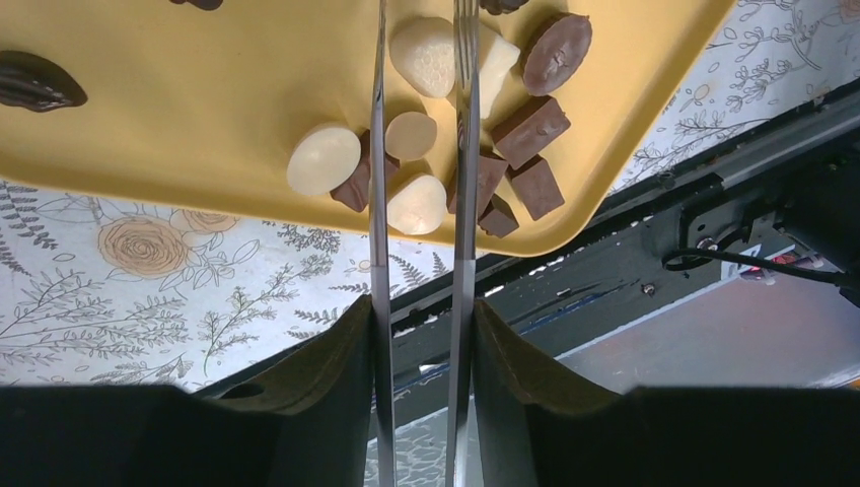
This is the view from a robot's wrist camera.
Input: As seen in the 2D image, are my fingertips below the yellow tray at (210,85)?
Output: Yes.
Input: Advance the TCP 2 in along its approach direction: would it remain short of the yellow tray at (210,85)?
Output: Yes.
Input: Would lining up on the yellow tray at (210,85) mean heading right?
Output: No.
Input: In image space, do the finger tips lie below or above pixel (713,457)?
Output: Above.
